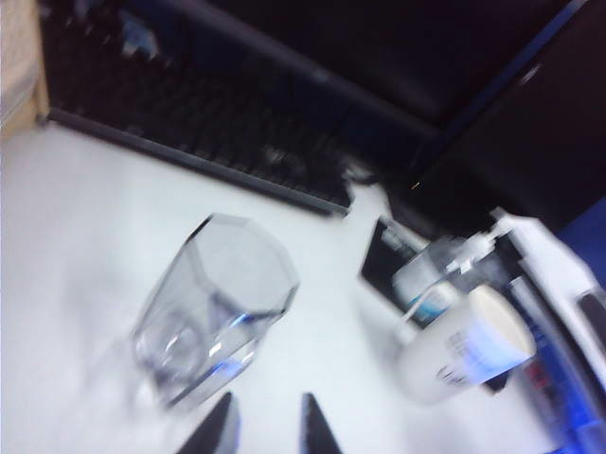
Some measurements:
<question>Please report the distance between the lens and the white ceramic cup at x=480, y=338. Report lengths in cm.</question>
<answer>41.6 cm</answer>
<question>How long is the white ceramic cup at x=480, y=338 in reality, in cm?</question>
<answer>14.5 cm</answer>
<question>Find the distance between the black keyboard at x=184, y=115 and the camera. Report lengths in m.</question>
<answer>0.477 m</answer>
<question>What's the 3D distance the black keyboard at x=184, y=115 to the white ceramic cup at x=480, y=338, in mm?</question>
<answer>387 mm</answer>
